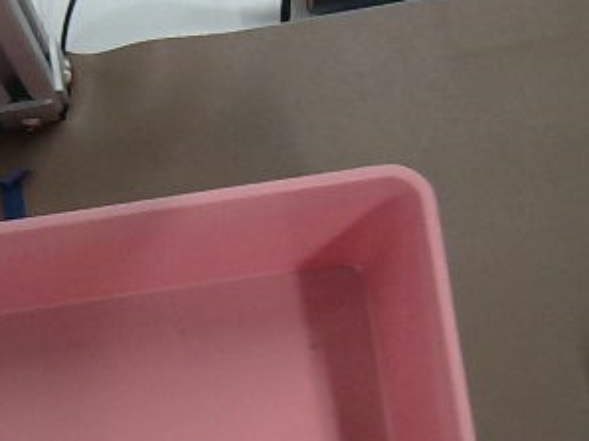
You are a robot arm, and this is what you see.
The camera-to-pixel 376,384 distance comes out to 39.5 cm.
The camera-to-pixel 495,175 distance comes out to 42.4 cm.
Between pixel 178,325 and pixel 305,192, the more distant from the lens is pixel 178,325.
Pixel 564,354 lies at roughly 40.5 cm from the camera.
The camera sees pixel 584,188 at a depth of 42.5 cm.
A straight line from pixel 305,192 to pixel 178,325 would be 11.4 cm long.
